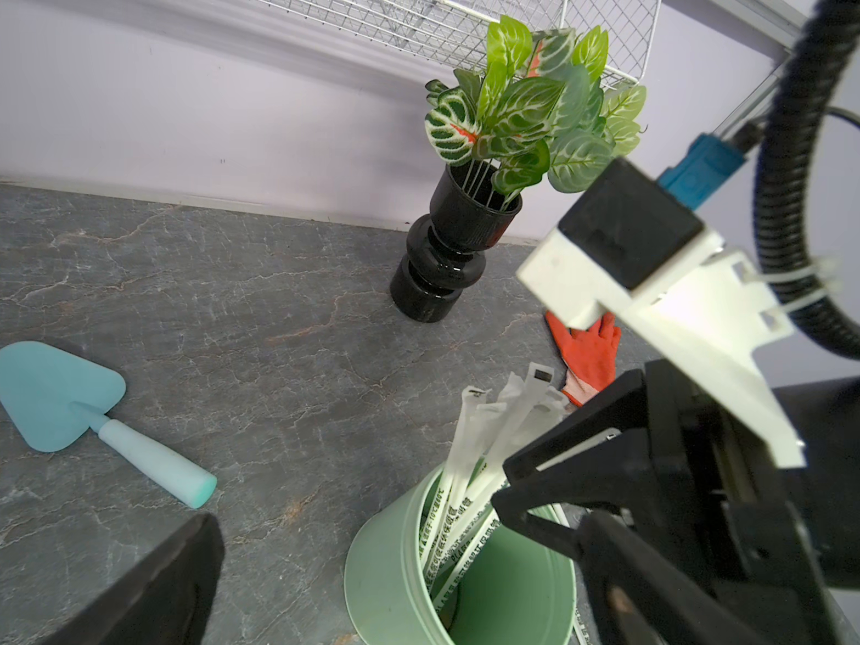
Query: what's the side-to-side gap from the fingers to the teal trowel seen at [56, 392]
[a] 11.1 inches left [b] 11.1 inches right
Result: [a] 11.1 inches left
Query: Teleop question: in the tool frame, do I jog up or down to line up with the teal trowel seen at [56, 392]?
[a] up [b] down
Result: [b] down
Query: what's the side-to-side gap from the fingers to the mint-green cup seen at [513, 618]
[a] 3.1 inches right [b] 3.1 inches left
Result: [a] 3.1 inches right
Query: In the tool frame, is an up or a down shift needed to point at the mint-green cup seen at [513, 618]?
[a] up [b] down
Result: [b] down
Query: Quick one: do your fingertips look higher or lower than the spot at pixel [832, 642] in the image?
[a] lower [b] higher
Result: [b] higher
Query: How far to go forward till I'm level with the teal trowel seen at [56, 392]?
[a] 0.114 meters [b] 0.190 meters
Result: [b] 0.190 meters
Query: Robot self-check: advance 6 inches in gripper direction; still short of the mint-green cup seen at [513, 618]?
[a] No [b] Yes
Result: [a] No
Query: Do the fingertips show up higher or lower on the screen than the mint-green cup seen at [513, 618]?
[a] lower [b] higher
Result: [b] higher
